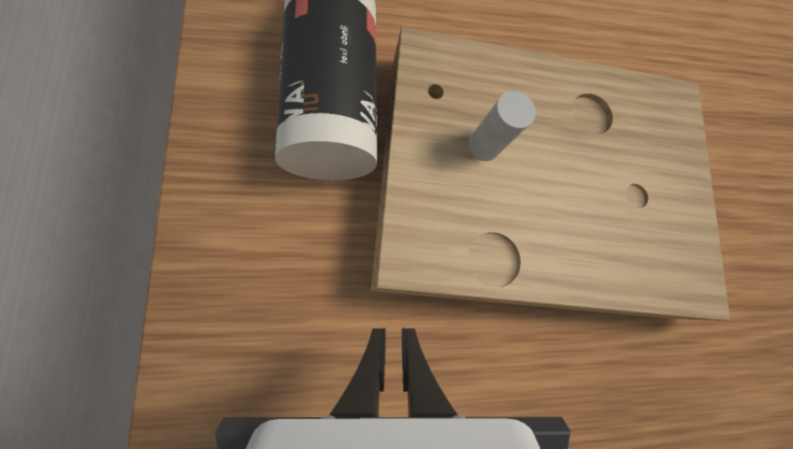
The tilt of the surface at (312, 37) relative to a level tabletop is 17 deg.
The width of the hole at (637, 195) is 16 mm.
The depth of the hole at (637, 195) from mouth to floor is 3 mm.
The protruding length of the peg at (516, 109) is 41 mm.
